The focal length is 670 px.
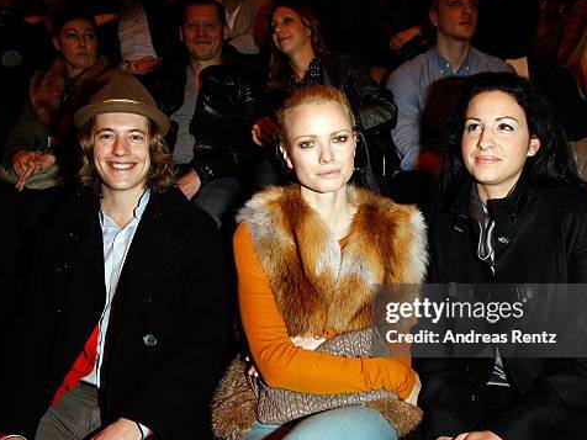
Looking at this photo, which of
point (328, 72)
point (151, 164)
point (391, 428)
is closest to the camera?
point (391, 428)

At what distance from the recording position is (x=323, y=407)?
6.90 feet

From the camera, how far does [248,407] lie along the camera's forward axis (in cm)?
221

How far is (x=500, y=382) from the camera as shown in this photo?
225cm

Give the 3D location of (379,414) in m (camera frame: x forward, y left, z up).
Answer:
(2.08, -0.27, -0.61)

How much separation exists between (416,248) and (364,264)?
0.62ft

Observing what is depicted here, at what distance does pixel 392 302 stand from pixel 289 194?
1.68 feet

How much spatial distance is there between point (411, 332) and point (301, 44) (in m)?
2.19

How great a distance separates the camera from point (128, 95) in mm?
2454

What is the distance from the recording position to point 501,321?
2.19 m

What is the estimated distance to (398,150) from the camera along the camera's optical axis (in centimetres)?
397

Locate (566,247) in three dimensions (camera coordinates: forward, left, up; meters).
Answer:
(2.17, -0.89, -0.09)

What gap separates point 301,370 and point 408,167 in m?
2.06

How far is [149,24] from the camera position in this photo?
563 cm

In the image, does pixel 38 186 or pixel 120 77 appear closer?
pixel 120 77

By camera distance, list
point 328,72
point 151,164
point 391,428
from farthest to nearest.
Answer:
point 328,72 → point 151,164 → point 391,428

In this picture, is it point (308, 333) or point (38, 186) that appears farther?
point (38, 186)

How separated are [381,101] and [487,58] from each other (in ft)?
3.48

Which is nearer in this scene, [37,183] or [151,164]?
[151,164]

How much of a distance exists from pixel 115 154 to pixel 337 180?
2.64ft

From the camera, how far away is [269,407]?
7.08 feet

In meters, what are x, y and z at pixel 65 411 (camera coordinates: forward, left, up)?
(2.26, 0.77, -0.65)

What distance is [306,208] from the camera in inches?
89.7
